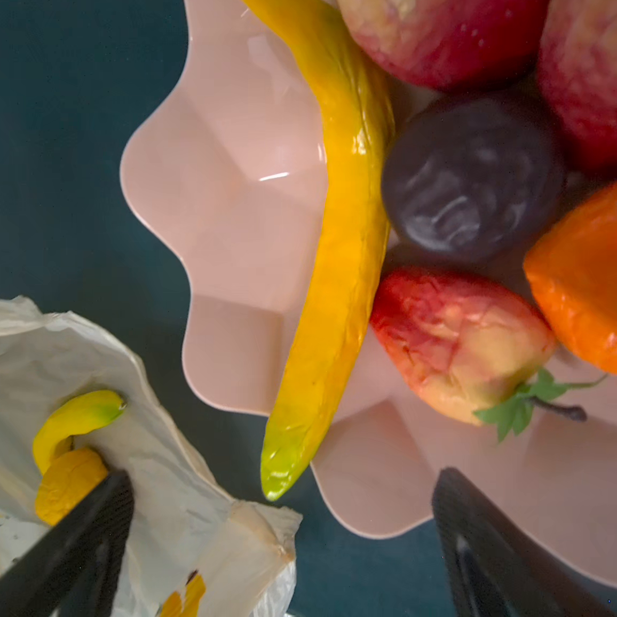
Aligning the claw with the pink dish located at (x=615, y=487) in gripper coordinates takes 12.3 centimeters to the right and 2.7 centimeters down.
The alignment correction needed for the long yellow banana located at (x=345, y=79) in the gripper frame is 2.7 centimeters to the right and 9.4 centimeters up.
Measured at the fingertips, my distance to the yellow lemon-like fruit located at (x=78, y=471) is 29.3 centimeters.
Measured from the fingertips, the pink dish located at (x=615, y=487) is 12.8 centimeters away.
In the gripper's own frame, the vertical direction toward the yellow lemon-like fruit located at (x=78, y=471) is down.
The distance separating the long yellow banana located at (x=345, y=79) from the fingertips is 12.9 centimeters.
